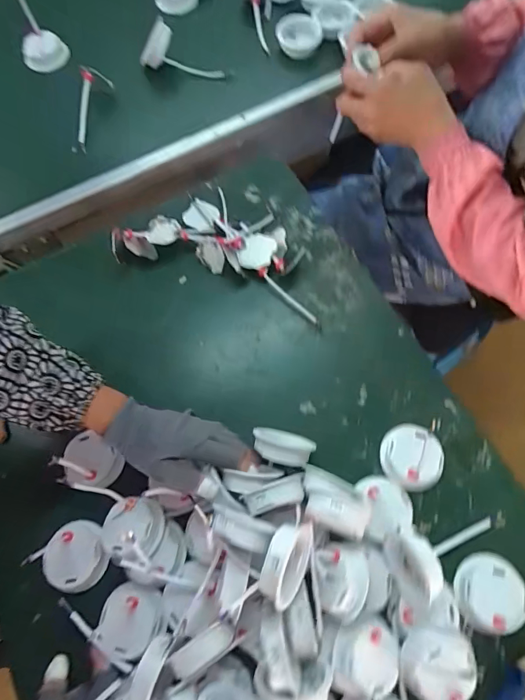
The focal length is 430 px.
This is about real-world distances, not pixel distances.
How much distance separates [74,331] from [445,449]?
0.530m

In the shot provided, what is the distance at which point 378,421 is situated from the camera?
0.527 meters

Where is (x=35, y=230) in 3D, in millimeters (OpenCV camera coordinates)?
(-350, -184, 654)

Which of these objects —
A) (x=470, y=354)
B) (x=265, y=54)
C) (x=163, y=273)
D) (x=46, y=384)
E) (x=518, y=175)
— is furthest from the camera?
(x=470, y=354)

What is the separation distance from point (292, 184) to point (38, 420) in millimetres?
477

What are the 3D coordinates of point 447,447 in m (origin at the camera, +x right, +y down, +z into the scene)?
(0.225, 0.119, 0.519)

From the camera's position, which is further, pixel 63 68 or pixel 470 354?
pixel 470 354

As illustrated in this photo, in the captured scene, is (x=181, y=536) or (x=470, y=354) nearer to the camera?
(x=181, y=536)

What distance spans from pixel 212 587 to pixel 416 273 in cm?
55.5

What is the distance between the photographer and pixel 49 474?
23.54 inches

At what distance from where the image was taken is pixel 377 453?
512 mm

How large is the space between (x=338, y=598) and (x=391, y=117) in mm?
542

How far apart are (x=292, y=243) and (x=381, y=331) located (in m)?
0.185

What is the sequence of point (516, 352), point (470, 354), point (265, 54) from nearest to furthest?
point (265, 54) < point (470, 354) < point (516, 352)

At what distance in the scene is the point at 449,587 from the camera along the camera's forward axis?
449mm

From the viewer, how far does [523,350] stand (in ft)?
4.488

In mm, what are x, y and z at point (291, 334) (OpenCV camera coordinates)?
(39, -21, 574)

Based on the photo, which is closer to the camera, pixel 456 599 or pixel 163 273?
pixel 456 599

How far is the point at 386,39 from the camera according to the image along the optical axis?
0.554m

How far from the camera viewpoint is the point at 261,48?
0.725 metres

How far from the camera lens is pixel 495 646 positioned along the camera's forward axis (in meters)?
0.454

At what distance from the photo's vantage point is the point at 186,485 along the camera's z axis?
441 millimetres

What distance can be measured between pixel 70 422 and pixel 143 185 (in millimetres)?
412
